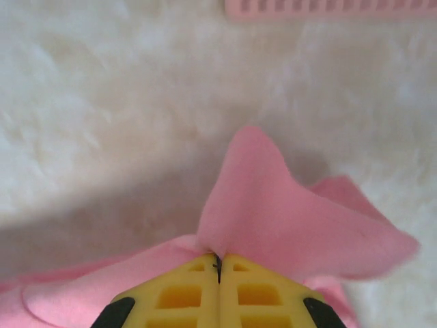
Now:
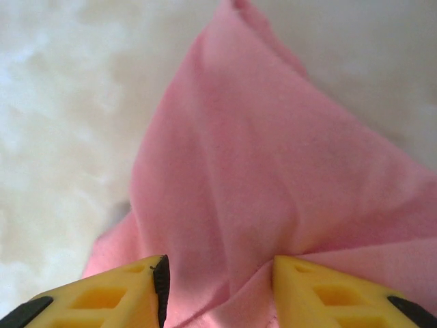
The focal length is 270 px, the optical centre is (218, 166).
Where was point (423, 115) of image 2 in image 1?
[167, 9]
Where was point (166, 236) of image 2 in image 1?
[62, 52]
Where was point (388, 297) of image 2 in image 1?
on the gripper
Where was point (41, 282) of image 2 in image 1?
out of view
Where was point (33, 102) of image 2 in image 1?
out of view
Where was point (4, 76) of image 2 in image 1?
out of view
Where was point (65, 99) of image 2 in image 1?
out of view
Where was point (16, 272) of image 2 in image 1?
out of view
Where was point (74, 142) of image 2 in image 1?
[16, 15]
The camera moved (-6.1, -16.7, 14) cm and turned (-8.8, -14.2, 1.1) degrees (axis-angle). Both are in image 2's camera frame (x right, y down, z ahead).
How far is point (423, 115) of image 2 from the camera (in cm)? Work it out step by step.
In image 1: (167, 9)
Lens distortion: small
With the camera's turn undone = (167, 9) rotated by (8.8, 14.2, -1.1) degrees = (229, -48)
Disparity in x = 229 − 423 = -194 px
Pixels from centre = 229 − 218 = 11 px
Depth = (focal length × move right − pixels from centre × move ahead) / disparity = (270 × (-6.1) − 11 × 14) / (-194) = (-1647 − 154) / (-194) = -1801 / (-194) = 9.3 cm
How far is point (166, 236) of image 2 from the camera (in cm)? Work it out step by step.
In image 1: (62, 52)
Lens distortion: small
With the camera's turn undone = (62, 52) rotated by (8.8, 14.2, -1.1) degrees = (131, 17)
Disparity in y = 17 − 236 = -219 px
Pixels from centre = 17 − 166 = -149 px
Depth = (focal length × move down − pixels from centre × move ahead) / disparity = (270 × (-16.7) − (-149) × 14) / (-219) = (-4509 − (-2086)) / (-219) = -2423 / (-219) = 11.1 cm
